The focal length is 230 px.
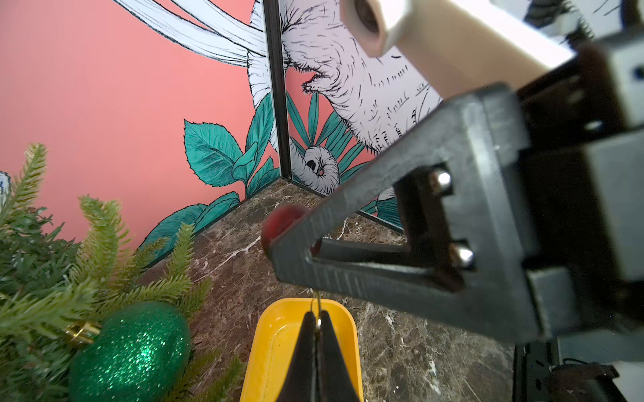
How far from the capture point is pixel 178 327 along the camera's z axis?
14.3cm

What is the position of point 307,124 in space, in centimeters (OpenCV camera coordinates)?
(-3.0, -21.5, 73.1)

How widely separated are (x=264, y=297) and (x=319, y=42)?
59.4 cm

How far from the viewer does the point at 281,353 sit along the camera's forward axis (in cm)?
39.6

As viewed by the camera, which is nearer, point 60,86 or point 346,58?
point 60,86

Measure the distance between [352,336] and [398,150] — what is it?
15.02 inches

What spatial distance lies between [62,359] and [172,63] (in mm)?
536

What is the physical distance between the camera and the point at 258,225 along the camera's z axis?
2.132 feet

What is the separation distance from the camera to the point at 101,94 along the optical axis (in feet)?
1.352

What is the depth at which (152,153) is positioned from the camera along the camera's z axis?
504mm

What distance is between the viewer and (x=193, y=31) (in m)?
0.500

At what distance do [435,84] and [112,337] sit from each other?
0.206 metres

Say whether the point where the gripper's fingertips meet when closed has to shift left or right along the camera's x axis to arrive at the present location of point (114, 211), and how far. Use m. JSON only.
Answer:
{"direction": "left", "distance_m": 0.123}

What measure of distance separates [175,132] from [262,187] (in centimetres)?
32.9

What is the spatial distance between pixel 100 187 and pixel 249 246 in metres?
0.322

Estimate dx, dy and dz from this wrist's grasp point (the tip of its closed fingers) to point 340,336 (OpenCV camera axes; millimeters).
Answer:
(43, 182, 299)

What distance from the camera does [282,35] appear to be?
0.635 metres

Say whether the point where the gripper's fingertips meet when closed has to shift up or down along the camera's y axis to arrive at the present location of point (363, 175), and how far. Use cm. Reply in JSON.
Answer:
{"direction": "up", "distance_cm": 5.6}

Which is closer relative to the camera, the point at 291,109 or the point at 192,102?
the point at 192,102

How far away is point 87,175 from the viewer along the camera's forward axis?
42.7 centimetres

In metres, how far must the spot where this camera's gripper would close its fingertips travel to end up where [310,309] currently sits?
0.359

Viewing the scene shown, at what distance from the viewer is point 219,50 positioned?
0.556 m

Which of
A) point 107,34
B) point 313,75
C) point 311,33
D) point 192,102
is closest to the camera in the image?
point 107,34

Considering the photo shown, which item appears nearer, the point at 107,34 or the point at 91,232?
the point at 91,232

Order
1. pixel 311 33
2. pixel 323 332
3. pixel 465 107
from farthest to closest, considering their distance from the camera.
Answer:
pixel 311 33 > pixel 323 332 > pixel 465 107

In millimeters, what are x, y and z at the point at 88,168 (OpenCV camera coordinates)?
(-430, -48, 425)

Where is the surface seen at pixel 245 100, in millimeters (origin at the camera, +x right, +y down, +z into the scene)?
(-205, -256, 652)
